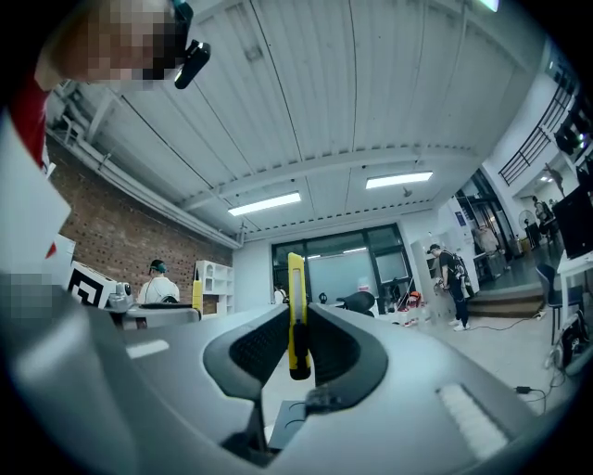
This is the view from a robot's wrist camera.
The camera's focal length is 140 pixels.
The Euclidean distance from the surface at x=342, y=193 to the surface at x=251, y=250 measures 2.70 metres.
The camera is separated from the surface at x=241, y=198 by 2.40 metres.
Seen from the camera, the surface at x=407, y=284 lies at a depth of 2.80 metres.
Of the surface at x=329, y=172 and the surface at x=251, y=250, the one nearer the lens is the surface at x=329, y=172.
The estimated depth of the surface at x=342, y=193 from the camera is 2.56 metres.
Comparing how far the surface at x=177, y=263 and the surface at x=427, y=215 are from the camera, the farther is the surface at x=427, y=215.
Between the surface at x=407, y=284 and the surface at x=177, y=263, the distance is 4.94 metres.
